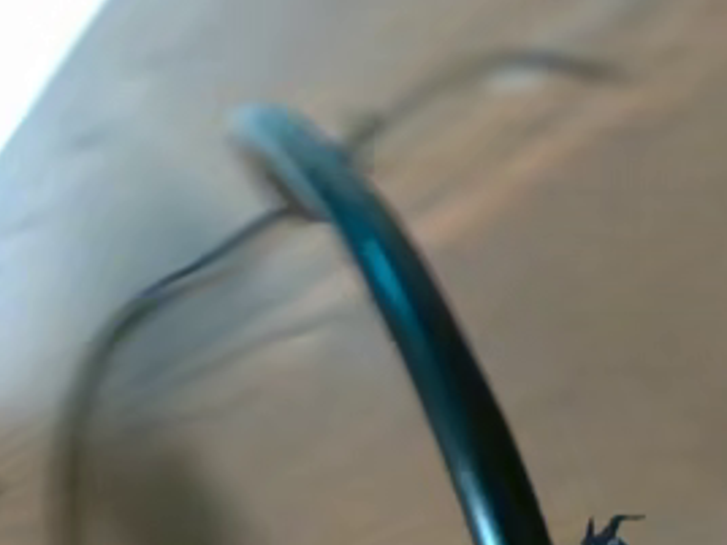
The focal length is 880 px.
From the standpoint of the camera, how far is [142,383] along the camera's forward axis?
46.8 centimetres

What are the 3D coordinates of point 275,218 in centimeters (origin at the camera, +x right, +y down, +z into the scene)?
(-3.6, -2.3, 39.7)

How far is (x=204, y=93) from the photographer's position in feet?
1.580

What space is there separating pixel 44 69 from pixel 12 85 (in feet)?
0.104

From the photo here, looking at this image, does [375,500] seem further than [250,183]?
No

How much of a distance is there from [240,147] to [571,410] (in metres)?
0.247

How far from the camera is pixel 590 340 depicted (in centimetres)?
24.0

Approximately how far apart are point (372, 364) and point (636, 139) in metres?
0.127

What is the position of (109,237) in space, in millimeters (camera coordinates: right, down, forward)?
(-141, -20, 546)

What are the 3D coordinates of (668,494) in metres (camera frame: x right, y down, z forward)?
(0.076, 0.056, 0.209)

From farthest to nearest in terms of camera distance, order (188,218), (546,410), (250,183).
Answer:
(188,218)
(250,183)
(546,410)

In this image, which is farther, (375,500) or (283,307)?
(283,307)

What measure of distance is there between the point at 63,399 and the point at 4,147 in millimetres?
295

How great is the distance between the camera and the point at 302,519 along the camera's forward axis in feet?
1.094

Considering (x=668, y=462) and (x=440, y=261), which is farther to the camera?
(x=440, y=261)

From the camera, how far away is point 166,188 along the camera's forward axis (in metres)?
0.494

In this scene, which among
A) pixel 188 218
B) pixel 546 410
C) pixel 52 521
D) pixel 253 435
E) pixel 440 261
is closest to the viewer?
pixel 546 410

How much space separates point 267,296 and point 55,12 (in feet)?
1.199

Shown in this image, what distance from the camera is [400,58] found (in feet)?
1.136

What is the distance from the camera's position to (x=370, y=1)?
1.225ft

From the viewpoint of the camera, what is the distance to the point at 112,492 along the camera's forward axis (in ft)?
1.541

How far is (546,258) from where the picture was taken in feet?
0.854

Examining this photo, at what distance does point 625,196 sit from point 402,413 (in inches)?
4.27
